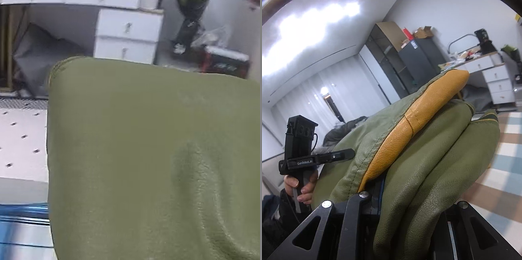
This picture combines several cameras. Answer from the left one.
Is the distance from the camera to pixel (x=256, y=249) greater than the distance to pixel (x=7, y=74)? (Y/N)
N
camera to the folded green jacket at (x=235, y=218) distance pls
12 centimetres
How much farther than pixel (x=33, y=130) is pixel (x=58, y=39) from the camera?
44 centimetres
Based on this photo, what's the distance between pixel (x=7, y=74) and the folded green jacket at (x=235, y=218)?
175 centimetres
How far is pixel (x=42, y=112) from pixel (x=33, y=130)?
18 centimetres
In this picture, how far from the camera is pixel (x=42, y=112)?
153 centimetres
